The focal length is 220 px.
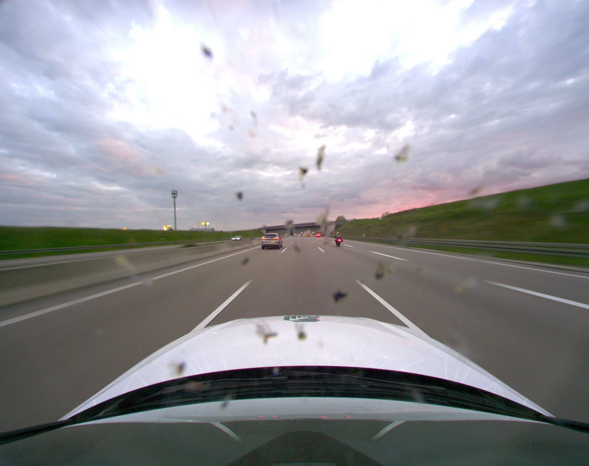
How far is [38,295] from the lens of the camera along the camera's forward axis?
215 inches

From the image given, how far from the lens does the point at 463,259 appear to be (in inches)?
491

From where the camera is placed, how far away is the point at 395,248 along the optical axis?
2198 cm

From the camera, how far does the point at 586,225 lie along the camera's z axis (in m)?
12.1

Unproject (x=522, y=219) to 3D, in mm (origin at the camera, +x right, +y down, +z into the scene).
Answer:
(16641, -927, 16359)

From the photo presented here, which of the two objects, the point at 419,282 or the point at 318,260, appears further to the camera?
the point at 318,260

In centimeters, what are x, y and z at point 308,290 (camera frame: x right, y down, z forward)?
(29, 161, 614)

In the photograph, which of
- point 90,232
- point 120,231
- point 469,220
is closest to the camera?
point 469,220

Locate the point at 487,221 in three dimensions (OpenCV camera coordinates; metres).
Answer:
(16.87, -0.87, 19.66)

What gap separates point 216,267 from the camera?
1085 cm

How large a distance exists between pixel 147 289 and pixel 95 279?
1.97 meters

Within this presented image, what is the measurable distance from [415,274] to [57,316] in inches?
386

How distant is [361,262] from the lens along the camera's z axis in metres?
11.9

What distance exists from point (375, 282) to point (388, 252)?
11470 millimetres

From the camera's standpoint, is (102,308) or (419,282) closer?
(102,308)

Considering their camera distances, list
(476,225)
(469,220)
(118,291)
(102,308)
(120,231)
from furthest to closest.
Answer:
1. (120,231)
2. (469,220)
3. (476,225)
4. (118,291)
5. (102,308)

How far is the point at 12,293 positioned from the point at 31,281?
1.39 feet

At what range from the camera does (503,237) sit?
52.7 feet

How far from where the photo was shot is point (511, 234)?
15.6 m

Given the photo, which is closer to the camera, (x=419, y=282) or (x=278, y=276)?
(x=419, y=282)

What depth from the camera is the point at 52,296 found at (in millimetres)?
5701

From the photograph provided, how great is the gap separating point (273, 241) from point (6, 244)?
27499 mm

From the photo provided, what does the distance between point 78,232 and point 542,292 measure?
46.2 m
